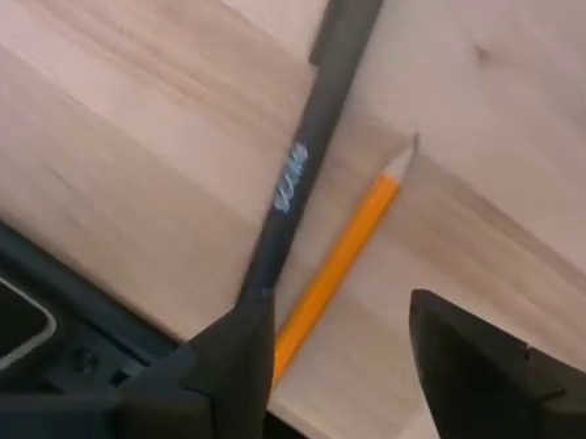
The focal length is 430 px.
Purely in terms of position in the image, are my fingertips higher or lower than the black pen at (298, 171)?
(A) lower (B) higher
(A)
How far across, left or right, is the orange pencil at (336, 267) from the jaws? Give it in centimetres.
left by 0.1 cm
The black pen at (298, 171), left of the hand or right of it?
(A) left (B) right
(A)
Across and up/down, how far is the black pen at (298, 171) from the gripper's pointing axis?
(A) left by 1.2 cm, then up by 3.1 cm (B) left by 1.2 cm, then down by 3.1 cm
(A)
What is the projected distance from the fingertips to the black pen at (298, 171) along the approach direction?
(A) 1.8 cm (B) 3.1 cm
(A)
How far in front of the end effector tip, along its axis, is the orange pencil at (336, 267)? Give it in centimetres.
1.4 cm
